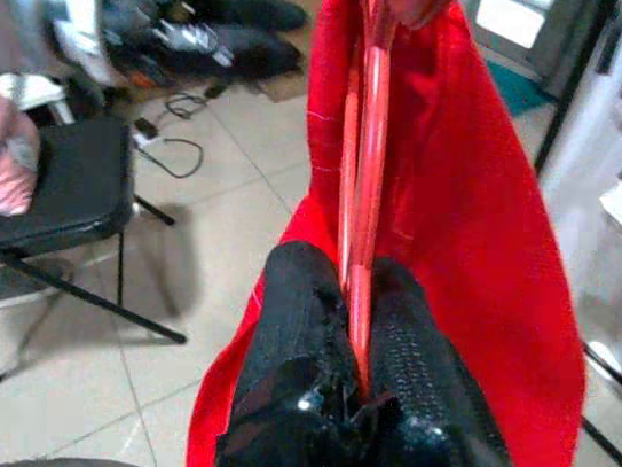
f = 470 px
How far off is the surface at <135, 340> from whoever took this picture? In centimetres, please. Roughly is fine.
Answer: approximately 110 cm
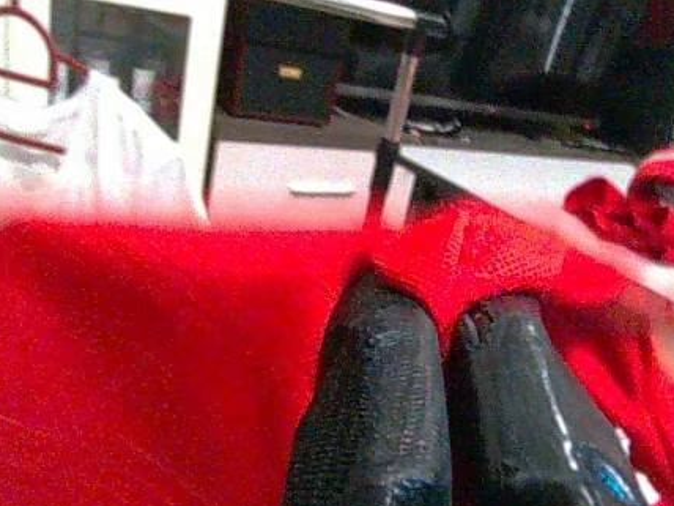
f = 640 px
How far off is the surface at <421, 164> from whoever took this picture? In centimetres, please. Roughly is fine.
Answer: approximately 92 cm
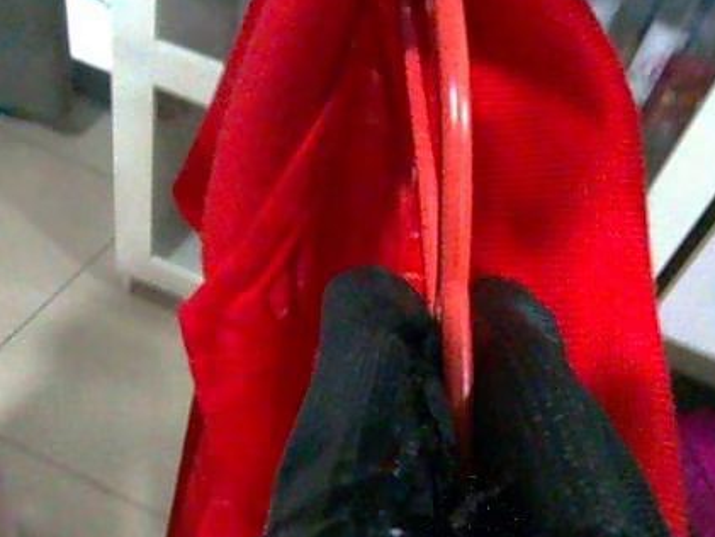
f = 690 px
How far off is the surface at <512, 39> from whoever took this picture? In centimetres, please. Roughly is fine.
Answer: approximately 11 cm
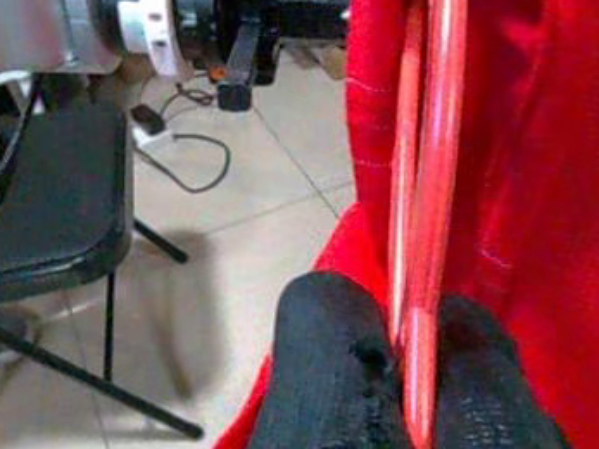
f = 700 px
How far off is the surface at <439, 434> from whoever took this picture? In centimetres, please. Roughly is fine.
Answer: approximately 6 cm
